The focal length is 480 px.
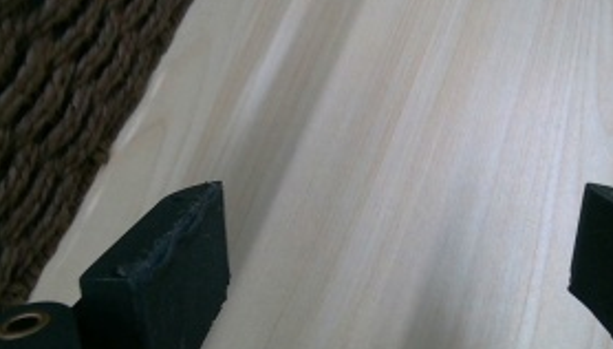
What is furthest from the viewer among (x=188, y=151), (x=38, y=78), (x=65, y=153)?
(x=188, y=151)

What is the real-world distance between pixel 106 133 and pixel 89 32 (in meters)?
0.04

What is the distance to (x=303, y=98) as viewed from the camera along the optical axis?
195 mm

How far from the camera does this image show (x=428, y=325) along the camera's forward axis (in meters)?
0.16

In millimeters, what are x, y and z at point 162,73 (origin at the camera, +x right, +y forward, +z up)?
(-59, 206, 41)

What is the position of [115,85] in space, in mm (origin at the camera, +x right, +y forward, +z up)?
(-69, 184, 33)

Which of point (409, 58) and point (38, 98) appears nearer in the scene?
point (38, 98)

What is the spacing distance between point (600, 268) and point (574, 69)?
130 mm

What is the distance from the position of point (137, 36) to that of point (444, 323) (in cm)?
15.2

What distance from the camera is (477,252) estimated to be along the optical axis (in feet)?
0.54

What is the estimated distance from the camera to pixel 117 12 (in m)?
0.17

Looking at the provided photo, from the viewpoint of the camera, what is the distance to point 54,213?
17.5 centimetres

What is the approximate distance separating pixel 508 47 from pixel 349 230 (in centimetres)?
10.1

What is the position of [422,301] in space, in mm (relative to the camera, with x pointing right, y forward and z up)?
(40, 162, -44)

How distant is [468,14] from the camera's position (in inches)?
7.83

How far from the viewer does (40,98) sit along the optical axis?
0.15 meters

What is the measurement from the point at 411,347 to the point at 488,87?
10.5 centimetres

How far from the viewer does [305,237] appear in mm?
175

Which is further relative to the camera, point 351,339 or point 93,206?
point 93,206

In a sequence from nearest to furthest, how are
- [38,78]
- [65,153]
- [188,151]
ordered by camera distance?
1. [38,78]
2. [65,153]
3. [188,151]

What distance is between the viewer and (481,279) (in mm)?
162

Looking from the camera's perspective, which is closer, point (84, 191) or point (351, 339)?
point (351, 339)

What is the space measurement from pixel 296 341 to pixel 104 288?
0.354 ft
